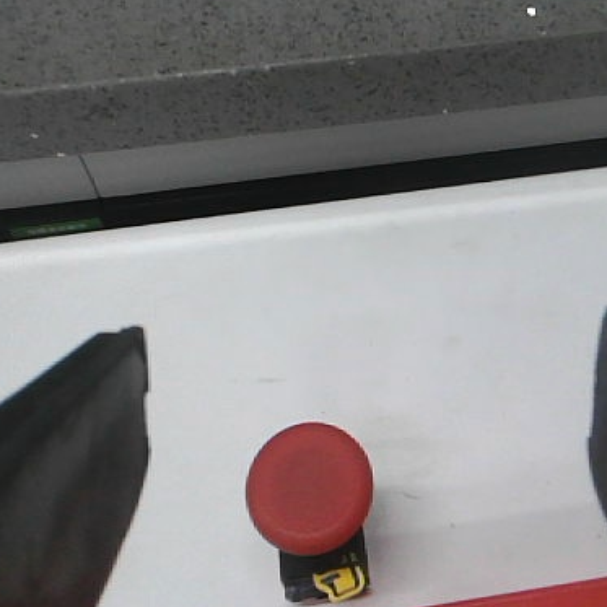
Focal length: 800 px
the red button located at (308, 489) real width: 3.8 cm
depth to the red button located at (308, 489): 24.1 cm
